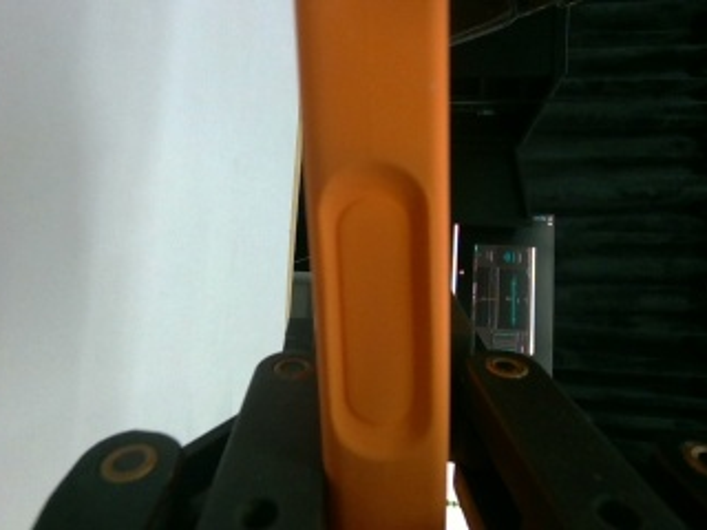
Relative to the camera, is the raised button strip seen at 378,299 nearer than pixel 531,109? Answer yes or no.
Yes

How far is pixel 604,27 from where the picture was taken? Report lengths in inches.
About 80.3 in

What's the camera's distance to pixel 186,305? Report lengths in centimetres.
About 26.2 cm

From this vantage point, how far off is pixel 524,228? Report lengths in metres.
About 1.693 m

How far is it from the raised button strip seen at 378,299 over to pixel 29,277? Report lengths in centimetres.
About 15.4 cm

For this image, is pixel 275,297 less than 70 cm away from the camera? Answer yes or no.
Yes

